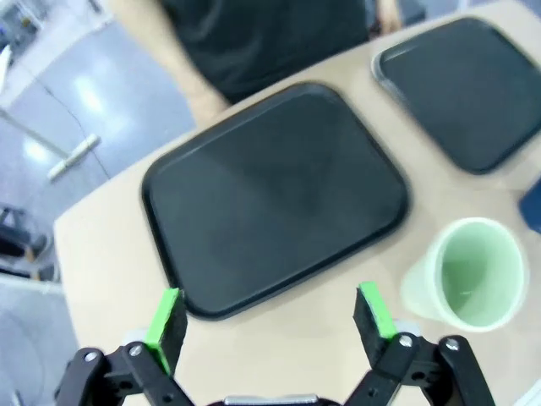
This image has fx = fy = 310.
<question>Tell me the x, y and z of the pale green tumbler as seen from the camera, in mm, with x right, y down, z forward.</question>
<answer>(213, 81, 274)</answer>
